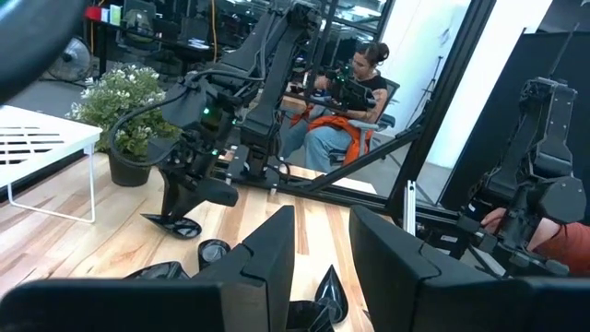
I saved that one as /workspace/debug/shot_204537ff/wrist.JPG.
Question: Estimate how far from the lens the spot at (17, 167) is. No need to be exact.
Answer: 0.3 m.

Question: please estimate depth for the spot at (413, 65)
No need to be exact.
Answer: 3.6 m.

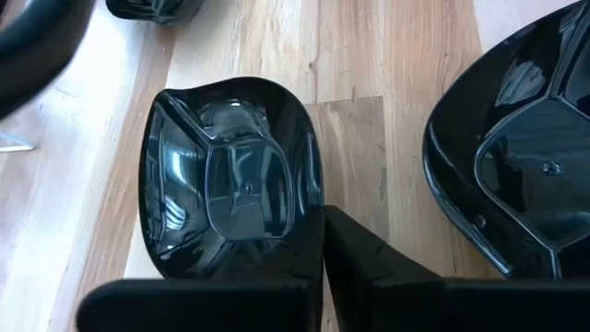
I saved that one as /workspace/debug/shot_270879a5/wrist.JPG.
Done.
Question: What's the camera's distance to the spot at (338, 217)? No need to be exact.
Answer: 0.1 m.

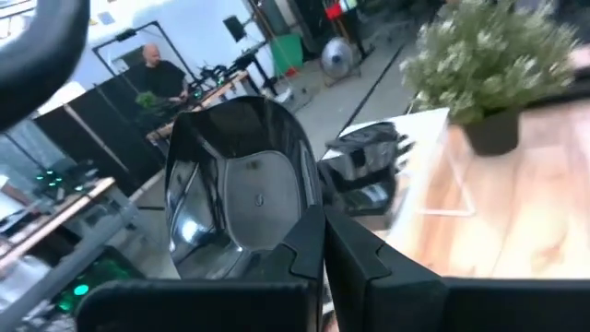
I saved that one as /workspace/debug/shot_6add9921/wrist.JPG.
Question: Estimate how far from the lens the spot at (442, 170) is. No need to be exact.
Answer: 0.5 m.

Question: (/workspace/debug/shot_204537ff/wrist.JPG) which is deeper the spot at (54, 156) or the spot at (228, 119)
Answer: The spot at (228, 119).

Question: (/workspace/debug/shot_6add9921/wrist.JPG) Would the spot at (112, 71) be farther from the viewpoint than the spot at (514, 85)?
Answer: Yes.

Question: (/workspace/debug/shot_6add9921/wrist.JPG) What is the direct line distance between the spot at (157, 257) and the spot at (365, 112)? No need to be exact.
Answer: 2.3 m.

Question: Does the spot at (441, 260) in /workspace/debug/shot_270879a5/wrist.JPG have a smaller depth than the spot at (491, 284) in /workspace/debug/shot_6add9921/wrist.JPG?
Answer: No.

